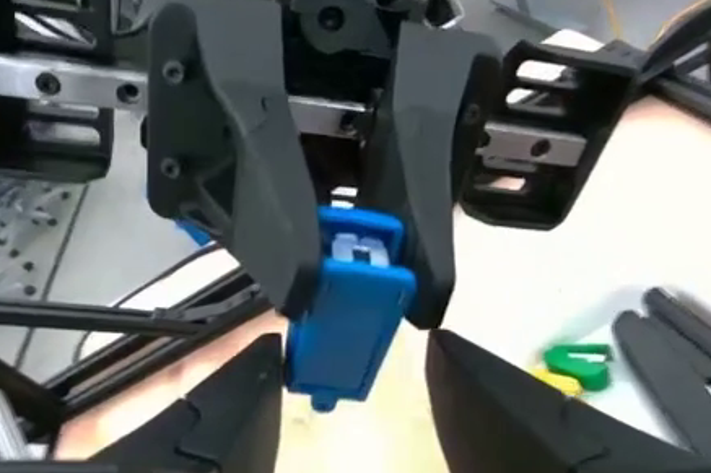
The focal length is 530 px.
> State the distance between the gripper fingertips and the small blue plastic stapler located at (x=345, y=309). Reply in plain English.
Straight-line range from the fingertips to the small blue plastic stapler located at (x=345, y=309): 2.2 centimetres.
